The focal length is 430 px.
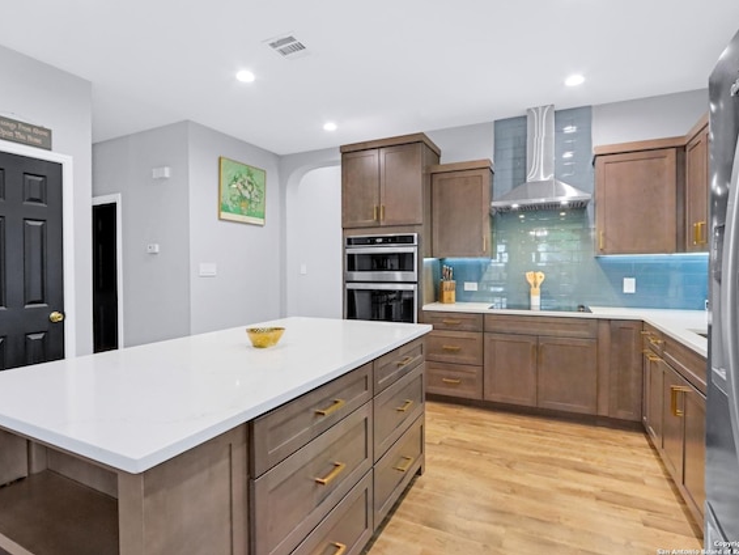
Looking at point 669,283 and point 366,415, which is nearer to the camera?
point 366,415

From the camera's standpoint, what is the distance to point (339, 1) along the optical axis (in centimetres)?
233

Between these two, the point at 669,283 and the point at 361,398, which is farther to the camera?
the point at 669,283

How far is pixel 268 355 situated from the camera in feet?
5.43

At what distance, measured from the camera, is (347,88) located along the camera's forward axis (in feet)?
11.3

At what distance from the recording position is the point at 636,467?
271cm

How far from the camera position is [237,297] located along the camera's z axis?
4.74 m

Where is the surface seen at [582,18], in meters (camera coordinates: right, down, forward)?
(1.22, -1.49, 2.54)

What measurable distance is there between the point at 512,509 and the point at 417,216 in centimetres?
251

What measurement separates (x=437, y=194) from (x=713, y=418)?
10.6ft

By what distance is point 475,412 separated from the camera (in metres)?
3.67

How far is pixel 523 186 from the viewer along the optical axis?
379cm

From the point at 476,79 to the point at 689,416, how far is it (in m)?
2.56

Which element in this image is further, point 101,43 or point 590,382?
point 590,382

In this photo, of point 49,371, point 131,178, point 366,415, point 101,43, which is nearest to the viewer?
point 49,371

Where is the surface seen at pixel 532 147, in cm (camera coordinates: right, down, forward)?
(145, -116, 390)

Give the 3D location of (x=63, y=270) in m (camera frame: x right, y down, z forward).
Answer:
(-2.22, -0.05, 3.03)

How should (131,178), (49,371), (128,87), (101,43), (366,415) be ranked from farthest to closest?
(131,178) > (128,87) > (101,43) > (366,415) > (49,371)

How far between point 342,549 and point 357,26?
2.68m

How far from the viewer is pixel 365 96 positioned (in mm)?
3603

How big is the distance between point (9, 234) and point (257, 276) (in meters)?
2.54

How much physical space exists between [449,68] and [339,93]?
36.3 inches

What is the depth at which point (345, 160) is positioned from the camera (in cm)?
433
